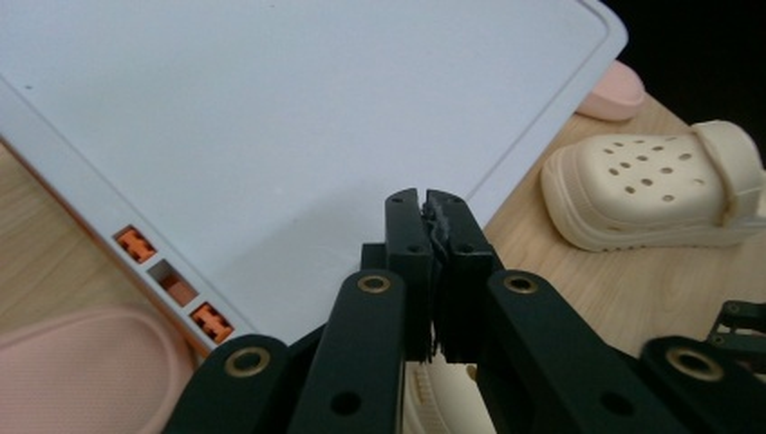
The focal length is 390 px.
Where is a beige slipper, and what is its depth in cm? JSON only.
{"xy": [642, 190], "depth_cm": 31.5}
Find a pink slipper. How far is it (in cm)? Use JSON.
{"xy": [96, 364], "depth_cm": 21.8}
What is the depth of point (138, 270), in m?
0.09
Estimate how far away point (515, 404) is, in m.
0.07
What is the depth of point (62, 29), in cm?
11.4
